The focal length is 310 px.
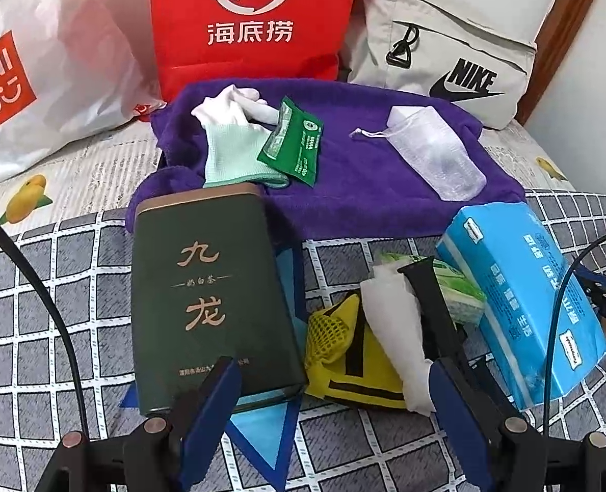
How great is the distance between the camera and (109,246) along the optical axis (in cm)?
20.3

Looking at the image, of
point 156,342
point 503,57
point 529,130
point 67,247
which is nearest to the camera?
point 156,342

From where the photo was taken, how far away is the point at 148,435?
0.210 ft

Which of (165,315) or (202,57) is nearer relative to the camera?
(165,315)

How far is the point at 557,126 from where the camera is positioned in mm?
498

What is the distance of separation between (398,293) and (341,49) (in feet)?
1.174

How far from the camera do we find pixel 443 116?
13.77 inches

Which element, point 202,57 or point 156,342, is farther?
point 202,57

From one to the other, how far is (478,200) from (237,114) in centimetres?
24.6

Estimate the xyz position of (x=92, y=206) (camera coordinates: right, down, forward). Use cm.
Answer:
(-19.7, -4.2, 24.3)

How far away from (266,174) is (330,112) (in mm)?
156

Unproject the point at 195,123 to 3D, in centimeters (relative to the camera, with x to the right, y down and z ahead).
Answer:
(-11.2, -12.8, 29.4)

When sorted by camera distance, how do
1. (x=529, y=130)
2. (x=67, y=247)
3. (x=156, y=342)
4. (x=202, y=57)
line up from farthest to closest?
1. (x=529, y=130)
2. (x=202, y=57)
3. (x=67, y=247)
4. (x=156, y=342)

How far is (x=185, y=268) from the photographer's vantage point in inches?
5.73

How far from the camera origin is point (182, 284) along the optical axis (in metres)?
0.141

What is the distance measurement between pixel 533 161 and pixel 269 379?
529mm

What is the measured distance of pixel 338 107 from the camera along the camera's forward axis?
350mm

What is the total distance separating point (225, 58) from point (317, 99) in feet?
0.402

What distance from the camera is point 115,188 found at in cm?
25.9

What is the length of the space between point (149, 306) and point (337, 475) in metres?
0.137

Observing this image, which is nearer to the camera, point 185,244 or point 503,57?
point 185,244

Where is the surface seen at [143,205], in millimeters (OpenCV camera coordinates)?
(-95, -26, 168)

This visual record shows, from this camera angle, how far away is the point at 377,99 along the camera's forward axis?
1.149ft
